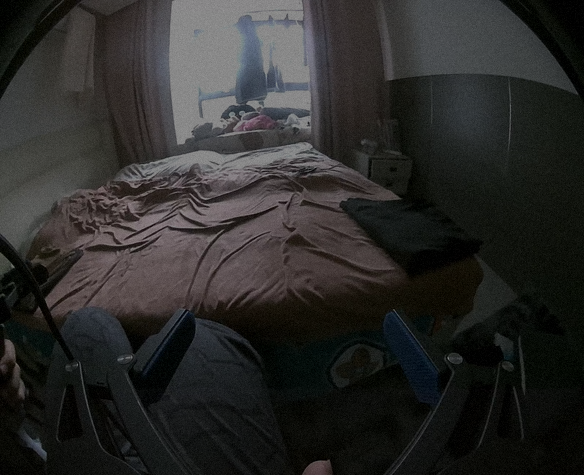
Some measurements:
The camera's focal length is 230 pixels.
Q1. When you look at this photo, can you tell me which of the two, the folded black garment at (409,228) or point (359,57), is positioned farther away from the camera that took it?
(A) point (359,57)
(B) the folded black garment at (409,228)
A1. (A) point (359,57)

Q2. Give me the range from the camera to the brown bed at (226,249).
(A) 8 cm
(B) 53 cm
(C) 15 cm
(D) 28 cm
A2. (B) 53 cm

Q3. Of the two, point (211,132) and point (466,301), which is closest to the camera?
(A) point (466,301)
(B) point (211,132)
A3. (A) point (466,301)

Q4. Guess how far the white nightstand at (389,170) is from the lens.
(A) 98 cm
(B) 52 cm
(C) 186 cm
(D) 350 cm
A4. (C) 186 cm

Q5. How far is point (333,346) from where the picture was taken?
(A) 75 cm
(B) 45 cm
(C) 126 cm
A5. (B) 45 cm

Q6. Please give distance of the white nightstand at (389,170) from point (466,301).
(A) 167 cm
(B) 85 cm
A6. (A) 167 cm

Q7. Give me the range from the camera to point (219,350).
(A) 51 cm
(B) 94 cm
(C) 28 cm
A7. (C) 28 cm

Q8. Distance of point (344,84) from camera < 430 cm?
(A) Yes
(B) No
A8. (A) Yes

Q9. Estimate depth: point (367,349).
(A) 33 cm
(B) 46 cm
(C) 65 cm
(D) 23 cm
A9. (B) 46 cm

